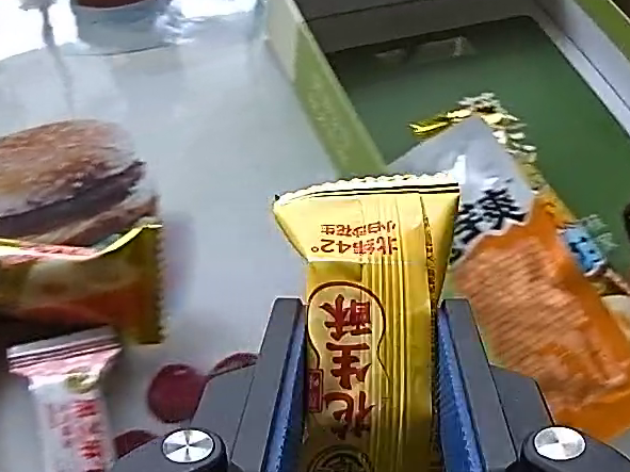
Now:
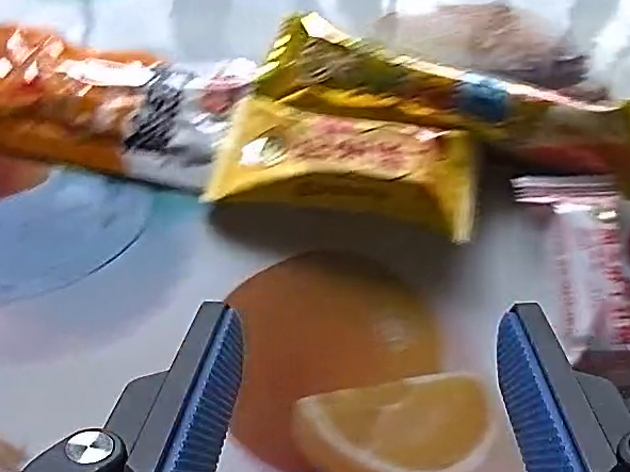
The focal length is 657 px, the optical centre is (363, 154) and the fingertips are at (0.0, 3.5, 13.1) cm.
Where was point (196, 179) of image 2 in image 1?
out of view
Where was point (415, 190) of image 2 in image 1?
out of view
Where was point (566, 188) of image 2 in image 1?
[56, 351]
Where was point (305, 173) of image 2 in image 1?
out of view
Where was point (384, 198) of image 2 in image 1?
out of view
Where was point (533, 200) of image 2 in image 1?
[21, 371]
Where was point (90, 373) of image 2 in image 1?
out of view
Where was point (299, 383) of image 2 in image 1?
out of view
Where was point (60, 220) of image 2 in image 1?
out of view
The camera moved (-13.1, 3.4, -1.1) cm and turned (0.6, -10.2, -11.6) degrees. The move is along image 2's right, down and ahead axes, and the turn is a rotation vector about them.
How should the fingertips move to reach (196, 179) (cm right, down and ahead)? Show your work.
In image 1: out of view, so can't triangulate
Estimated depth ≈ 19.3 cm
Right of the camera = (x - centre x) · depth / focal length = (196 - 363) · 19.3 / 657 = -4.9 cm
Down from the camera = (y - centre y) · depth / focal length = (179 - 154) · 19.3 / 657 = 0.7 cm
From the fingertips = (right, down, depth) - fingertips = (-4.9, 0.7, 19.3) - (0.0, 3.5, 13.1) = (-4.9, -2.8, 6.2) cm
Between the fingers? no
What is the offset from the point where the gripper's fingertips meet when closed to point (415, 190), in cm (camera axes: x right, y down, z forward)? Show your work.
In image 1: out of view, so can't triangulate
Estimated depth ≈ 18.2 cm
Right of the camera = (x - centre x) · depth / focal length = (415 - 363) · 18.2 / 657 = 1.4 cm
Down from the camera = (y - centre y) · depth / focal length = (190 - 154) · 18.2 / 657 = 1.0 cm
From the fingertips = (right, down, depth) - fingertips = (1.4, 1.0, 18.2) - (0.0, 3.5, 13.1) = (1.4, -2.5, 5.1) cm
Between the fingers? no
